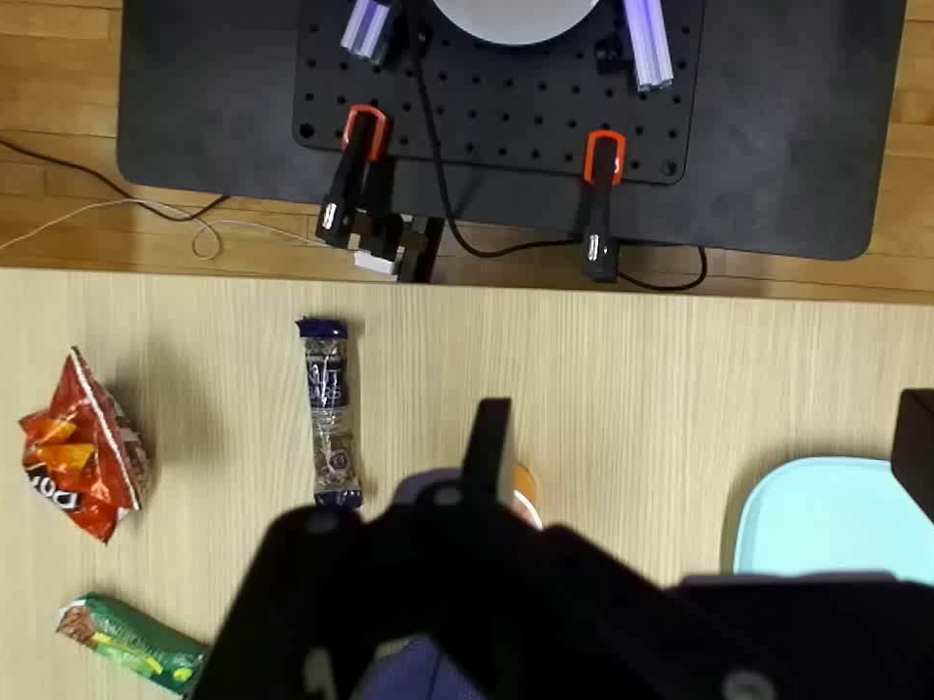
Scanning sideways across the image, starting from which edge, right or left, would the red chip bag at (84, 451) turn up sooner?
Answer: left
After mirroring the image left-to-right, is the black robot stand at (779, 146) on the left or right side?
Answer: left
